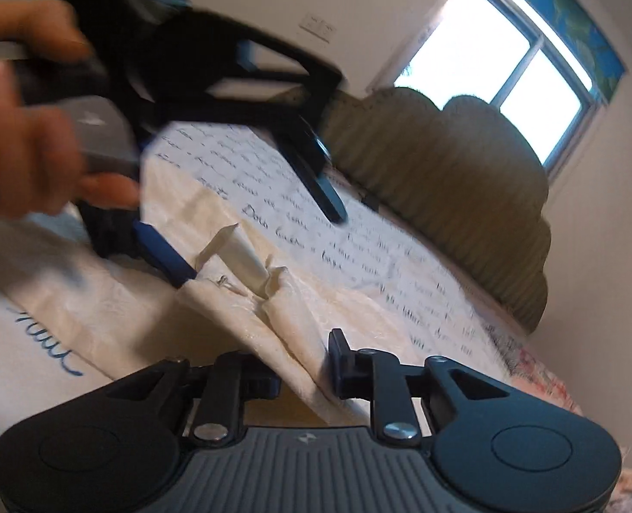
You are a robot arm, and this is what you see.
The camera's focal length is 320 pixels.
Operator: Ranking the point at <351, 94> and the point at <61, 369> by distance from the camera, which comes out farther? Answer in a sentence.
Robot: The point at <351, 94> lies farther out.
Operator: What is the direct line distance between the point at <293, 33> and the point at <351, 94>? Roughly is fine. Answer in a sentence.
Robot: That's roughly 0.4 m.
Operator: Please tell me whether the point at <344, 387> or the point at <335, 150> is farther from the camera. Answer in a sentence.
Robot: I'd go with the point at <335, 150>.
Operator: Which is nearer to us in this shot, the point at <302, 248> or the point at <293, 33>? Answer in a sentence.
Robot: The point at <302, 248> is nearer.
Operator: Estimate the camera's range to the point at <336, 132>. Roughly is fine. Tell me briefly.
Robot: Looks like 1.4 m.
Operator: How much is the distance from the point at <61, 369> to the point at <302, 248>? Roughly is fine. Tell me briefly.
Robot: Looks like 0.3 m.
